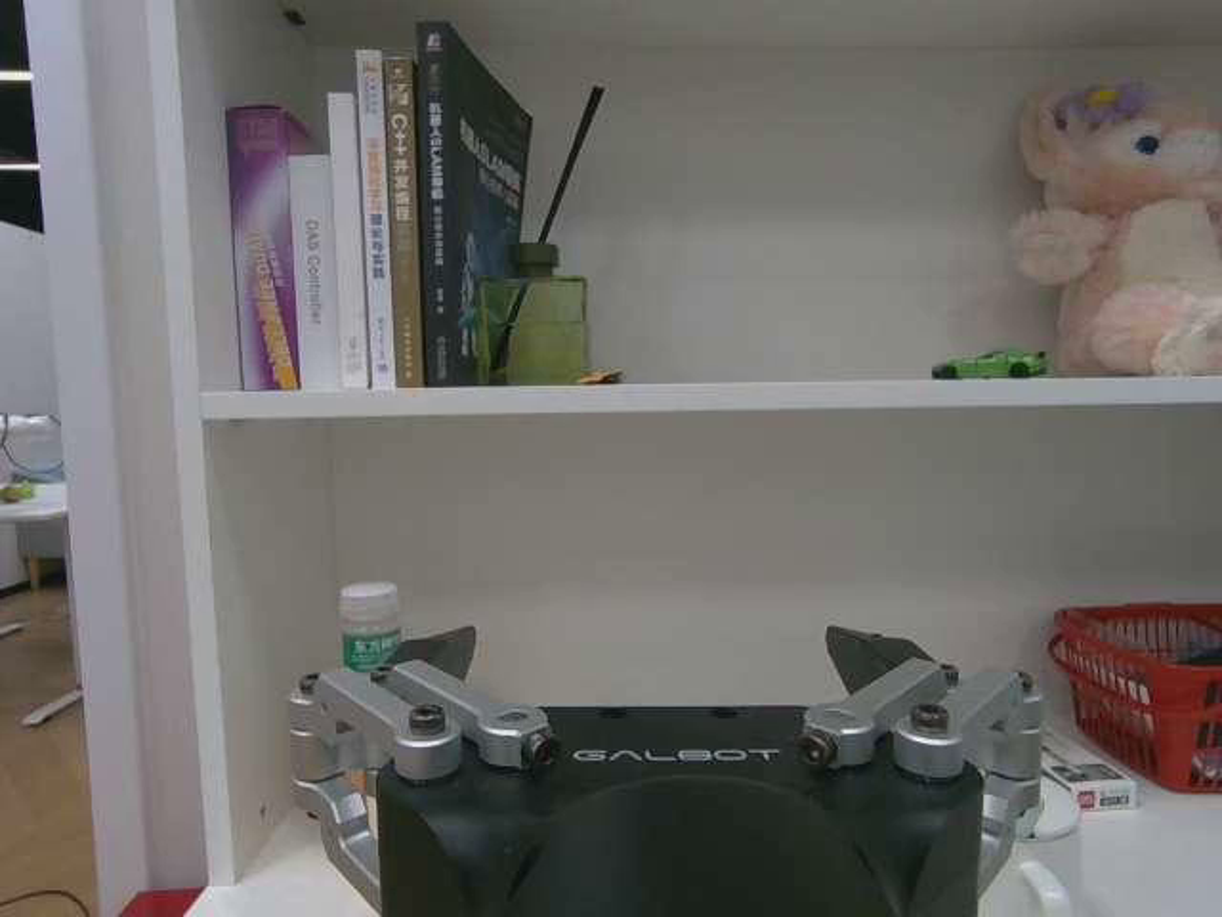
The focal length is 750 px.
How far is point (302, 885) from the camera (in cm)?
52.2
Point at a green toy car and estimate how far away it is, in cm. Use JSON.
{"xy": [990, 363], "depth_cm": 54.3}
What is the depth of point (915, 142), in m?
0.720
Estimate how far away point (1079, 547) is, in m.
0.764
